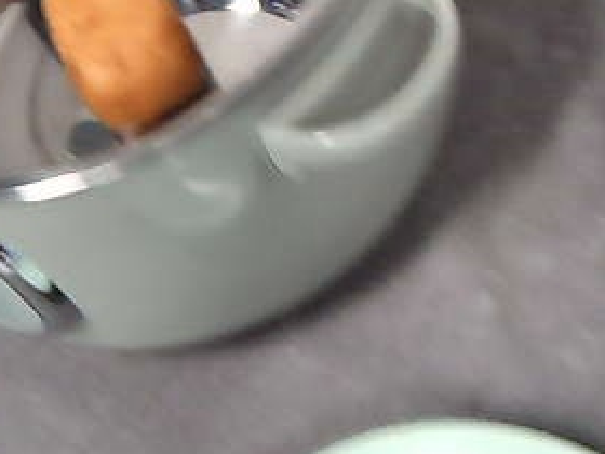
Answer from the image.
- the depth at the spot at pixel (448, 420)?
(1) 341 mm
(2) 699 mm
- 1
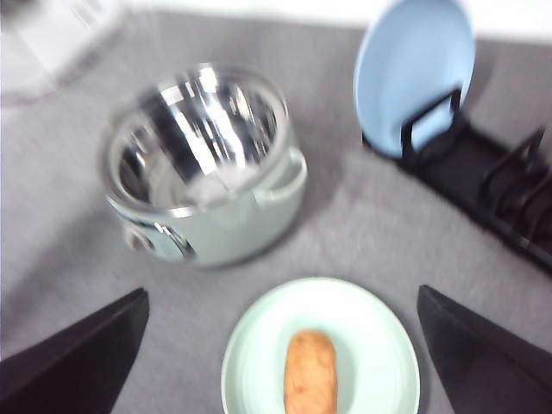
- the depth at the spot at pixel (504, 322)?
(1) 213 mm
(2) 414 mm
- 2
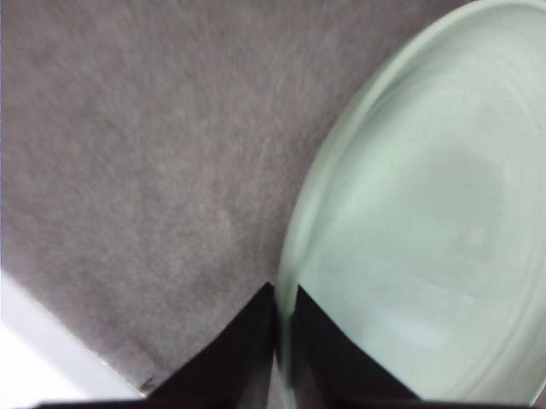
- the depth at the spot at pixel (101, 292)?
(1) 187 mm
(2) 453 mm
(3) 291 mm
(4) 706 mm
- 1
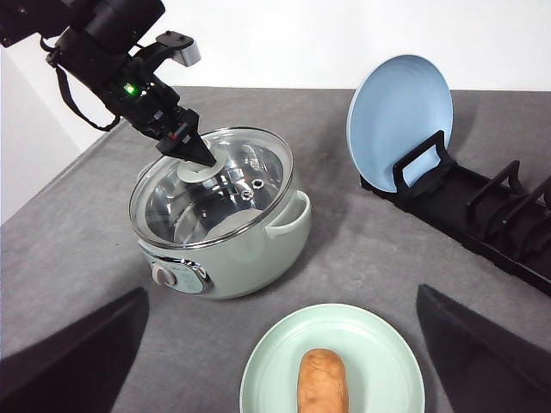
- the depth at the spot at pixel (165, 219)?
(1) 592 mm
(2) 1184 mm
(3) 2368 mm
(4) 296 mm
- 1
